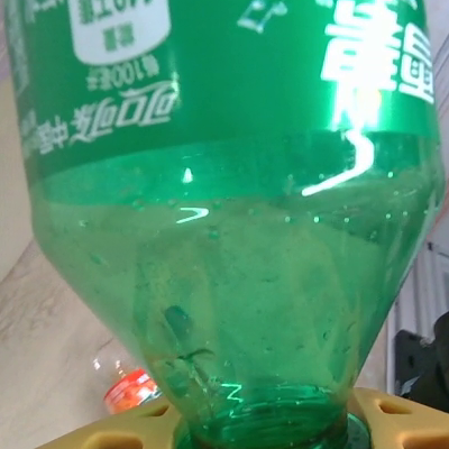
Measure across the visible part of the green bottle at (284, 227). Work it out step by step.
Actual size ≈ 6.2 cm
Edges: (49, 259), (437, 207)
Apparent size = √((437 - 49)² + (259 - 207)²) = 391 px
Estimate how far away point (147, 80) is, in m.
0.06
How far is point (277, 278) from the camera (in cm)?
5.9
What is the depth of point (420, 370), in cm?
49.3
